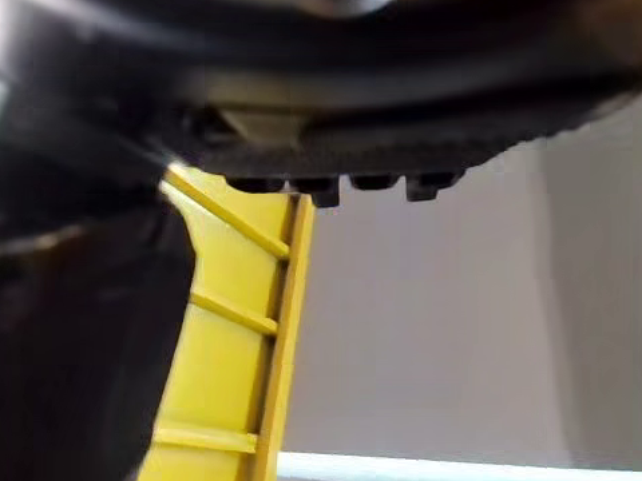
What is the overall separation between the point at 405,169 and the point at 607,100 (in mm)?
28

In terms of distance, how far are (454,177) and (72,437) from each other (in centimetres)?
7.8

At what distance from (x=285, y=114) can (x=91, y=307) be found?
34 millimetres

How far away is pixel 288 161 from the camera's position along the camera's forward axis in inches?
2.47

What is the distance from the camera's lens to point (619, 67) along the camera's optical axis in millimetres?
52

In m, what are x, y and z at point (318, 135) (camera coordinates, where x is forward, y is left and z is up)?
(0.058, 0.000, 0.015)

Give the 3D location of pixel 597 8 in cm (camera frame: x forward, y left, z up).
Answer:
(5.0, -3.2, 2.7)

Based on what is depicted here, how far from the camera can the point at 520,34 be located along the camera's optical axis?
0.169 feet

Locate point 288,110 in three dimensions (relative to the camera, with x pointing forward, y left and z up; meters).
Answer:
(0.054, 0.004, 0.017)

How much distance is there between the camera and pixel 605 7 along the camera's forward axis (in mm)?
50

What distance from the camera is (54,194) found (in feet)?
0.150

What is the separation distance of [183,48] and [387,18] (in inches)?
0.99

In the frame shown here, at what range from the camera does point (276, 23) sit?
50 millimetres

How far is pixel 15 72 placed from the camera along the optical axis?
48 millimetres

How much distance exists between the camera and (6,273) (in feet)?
0.129

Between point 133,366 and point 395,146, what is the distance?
0.049 metres

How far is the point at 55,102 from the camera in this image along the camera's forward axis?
1.93 inches

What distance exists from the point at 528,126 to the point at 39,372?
67 millimetres
